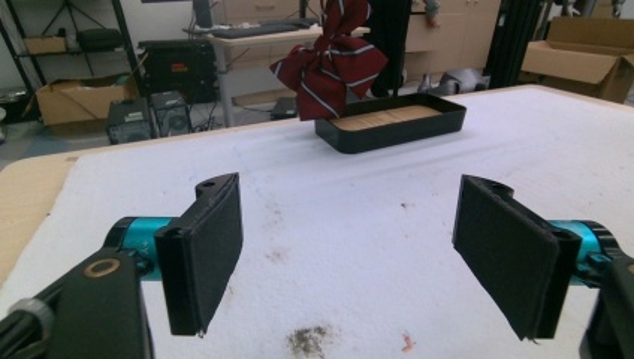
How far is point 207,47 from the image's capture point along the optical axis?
2.540 metres

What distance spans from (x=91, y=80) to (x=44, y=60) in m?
0.493

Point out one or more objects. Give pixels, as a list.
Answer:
- tie (329, 63)

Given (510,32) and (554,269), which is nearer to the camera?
(554,269)

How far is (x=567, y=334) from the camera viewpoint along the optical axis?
184mm

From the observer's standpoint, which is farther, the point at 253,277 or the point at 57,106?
the point at 57,106

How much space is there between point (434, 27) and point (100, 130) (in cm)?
287.9

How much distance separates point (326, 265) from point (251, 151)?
0.696 feet

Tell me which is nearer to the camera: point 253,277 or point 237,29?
point 253,277

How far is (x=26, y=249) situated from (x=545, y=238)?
333 mm

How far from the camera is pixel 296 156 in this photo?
0.389 metres

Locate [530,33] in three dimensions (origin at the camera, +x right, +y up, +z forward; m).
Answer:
(0.863, 0.592, 1.304)

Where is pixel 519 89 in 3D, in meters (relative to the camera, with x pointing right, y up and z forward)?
(0.407, 0.182, 0.648)

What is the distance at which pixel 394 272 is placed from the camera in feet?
0.742

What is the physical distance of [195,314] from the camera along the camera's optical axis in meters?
0.070

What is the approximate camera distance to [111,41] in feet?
7.786

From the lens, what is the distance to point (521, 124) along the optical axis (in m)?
0.473

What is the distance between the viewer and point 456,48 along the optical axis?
318.7cm
